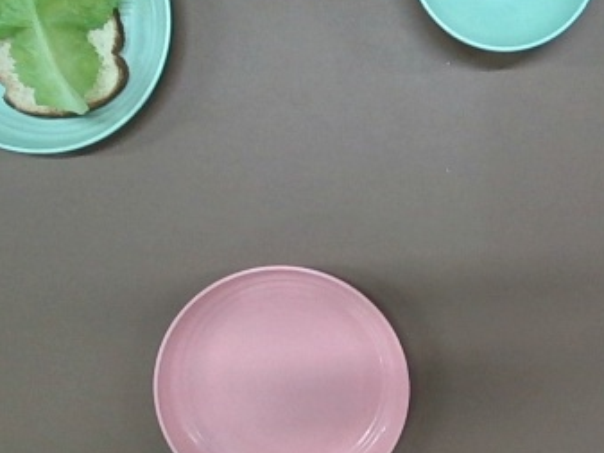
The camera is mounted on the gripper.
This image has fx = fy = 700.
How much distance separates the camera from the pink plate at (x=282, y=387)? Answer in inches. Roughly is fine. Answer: It's about 22 inches away.
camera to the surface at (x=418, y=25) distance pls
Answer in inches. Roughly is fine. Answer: The camera is 21 inches from the surface at (x=418, y=25).
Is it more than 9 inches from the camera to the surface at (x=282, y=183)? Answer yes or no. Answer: yes
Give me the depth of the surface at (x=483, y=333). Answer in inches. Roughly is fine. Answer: I'd say 22 inches.
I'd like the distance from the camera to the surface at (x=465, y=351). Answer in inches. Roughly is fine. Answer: It's 22 inches away.
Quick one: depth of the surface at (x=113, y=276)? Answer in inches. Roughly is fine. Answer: The surface at (x=113, y=276) sits about 23 inches away.
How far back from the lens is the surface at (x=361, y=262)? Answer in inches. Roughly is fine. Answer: Somewhere near 22 inches.
